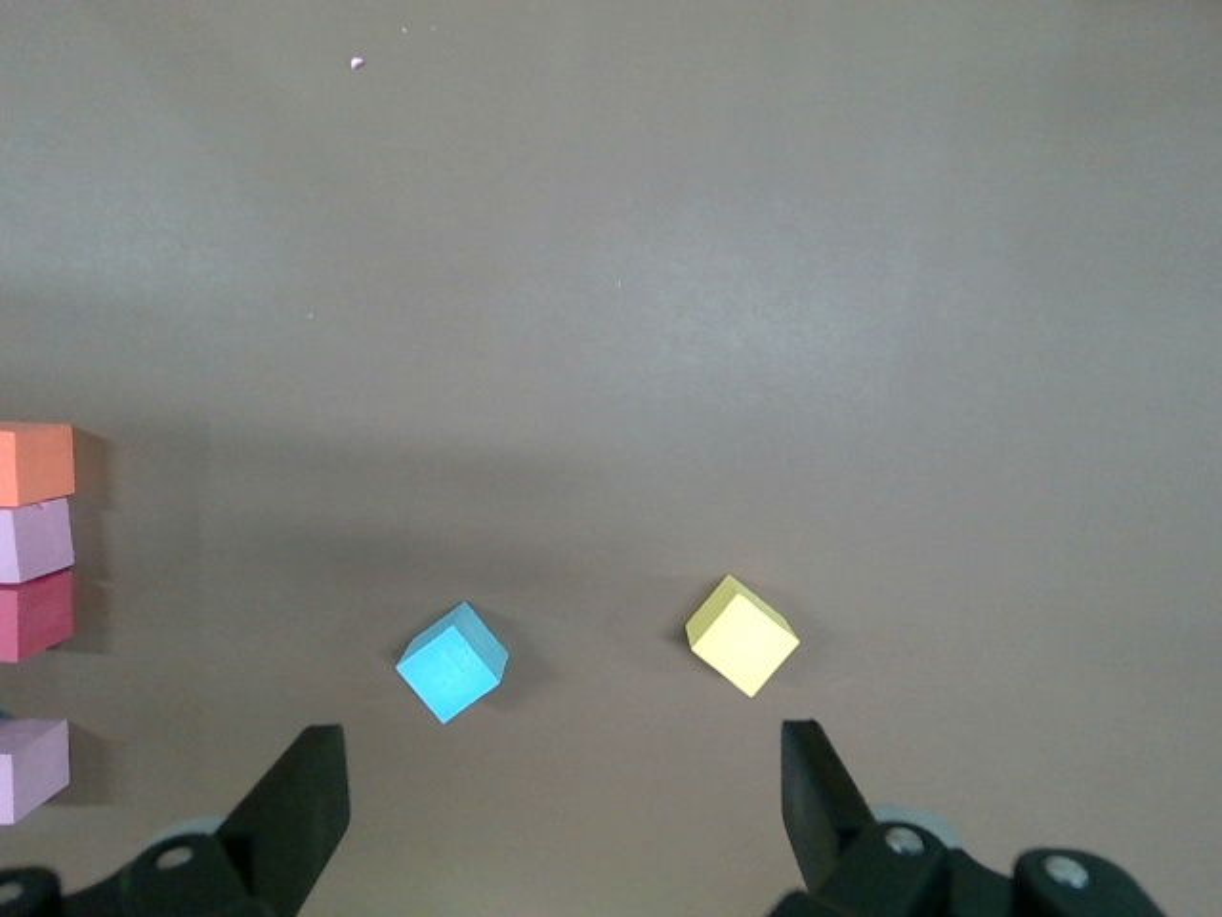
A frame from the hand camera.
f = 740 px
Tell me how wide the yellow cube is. 7.9 cm
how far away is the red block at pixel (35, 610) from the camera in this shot 59.2 cm
